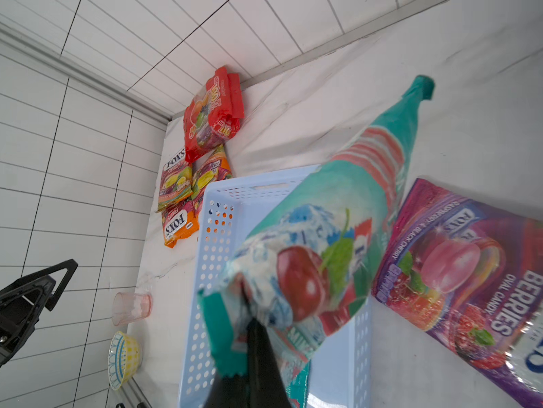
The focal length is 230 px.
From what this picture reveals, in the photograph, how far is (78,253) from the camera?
22.51 inches

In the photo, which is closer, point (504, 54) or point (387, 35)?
point (504, 54)

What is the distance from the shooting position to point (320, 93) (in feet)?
1.255

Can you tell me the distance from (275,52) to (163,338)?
641 millimetres

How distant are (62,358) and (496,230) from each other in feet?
2.900

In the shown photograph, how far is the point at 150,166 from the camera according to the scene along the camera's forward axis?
73.2 cm

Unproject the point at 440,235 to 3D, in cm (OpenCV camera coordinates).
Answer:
(16.2, 2.8, 24.3)

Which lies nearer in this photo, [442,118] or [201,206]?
[442,118]

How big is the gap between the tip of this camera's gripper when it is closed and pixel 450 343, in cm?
22.2

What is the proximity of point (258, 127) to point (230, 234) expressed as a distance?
20.7 cm

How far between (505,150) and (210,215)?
364mm

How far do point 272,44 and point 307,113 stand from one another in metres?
0.159

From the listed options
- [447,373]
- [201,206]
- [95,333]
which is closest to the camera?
[447,373]

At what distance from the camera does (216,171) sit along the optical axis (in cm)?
48.6

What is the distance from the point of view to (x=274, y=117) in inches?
17.10

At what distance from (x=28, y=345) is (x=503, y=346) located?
850 millimetres

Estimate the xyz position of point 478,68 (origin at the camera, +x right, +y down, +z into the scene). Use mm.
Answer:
(216, -133, 267)

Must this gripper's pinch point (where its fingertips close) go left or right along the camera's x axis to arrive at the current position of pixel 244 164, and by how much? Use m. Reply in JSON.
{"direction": "left", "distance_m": 0.048}

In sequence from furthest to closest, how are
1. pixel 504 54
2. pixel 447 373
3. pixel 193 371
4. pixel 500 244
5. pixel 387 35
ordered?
pixel 193 371, pixel 387 35, pixel 504 54, pixel 447 373, pixel 500 244

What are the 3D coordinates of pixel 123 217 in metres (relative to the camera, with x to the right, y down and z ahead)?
(-0.464, 0.039, 0.664)

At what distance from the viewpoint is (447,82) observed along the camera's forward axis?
0.922 ft

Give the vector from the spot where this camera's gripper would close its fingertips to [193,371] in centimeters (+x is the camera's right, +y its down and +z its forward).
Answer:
(-11.6, 20.1, 26.0)

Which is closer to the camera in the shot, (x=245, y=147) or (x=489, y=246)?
(x=489, y=246)

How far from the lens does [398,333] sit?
26.4 cm

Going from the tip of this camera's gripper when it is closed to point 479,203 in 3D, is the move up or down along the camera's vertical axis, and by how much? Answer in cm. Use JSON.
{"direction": "up", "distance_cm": 5.1}

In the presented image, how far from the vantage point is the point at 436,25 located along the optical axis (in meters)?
0.299

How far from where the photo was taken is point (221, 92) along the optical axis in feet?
1.502
